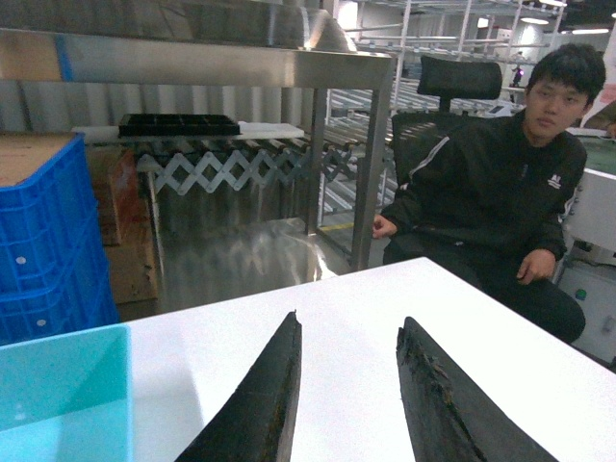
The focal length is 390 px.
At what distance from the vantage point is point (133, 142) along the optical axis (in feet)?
4.945

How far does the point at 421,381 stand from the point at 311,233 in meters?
1.500

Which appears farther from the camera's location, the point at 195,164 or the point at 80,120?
the point at 80,120

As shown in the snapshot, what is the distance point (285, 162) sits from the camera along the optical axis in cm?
169.4

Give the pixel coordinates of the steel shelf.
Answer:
(220, 57)

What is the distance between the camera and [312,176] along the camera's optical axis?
1458 mm

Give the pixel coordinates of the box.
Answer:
(57,384)

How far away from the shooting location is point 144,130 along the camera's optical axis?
61.07 inches

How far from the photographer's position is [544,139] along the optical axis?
120.0 centimetres

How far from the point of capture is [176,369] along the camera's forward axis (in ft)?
1.643

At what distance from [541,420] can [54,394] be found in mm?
558

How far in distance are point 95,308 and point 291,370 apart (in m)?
0.859

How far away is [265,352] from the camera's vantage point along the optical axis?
0.274 ft

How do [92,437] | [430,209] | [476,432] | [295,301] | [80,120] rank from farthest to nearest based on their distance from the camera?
[80,120] → [430,209] → [295,301] → [92,437] → [476,432]

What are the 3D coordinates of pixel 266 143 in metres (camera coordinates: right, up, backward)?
(-0.210, 0.431, -1.717)

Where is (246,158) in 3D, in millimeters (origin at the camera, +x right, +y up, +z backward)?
(-276, 342, -1602)

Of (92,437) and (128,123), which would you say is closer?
(92,437)

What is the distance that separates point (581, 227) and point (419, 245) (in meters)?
0.621

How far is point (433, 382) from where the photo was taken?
0.075 metres
